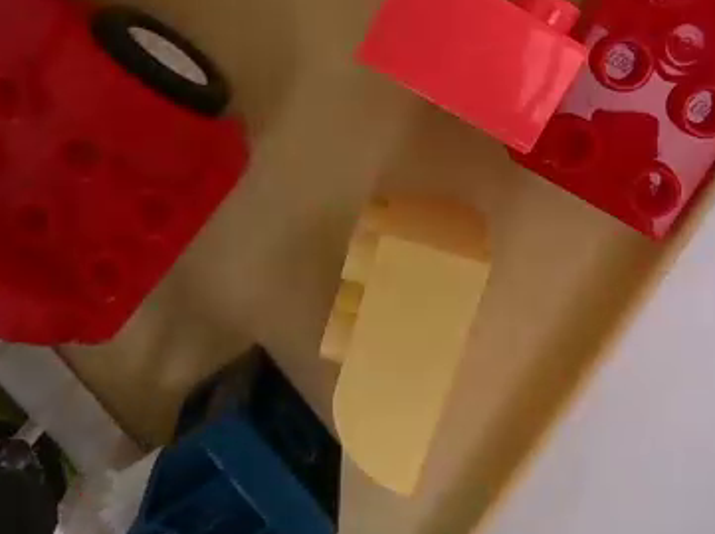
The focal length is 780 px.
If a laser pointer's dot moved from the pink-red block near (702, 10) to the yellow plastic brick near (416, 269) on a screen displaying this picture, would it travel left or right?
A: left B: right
A

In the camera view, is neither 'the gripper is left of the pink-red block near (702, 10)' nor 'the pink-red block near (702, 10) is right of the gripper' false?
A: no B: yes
B

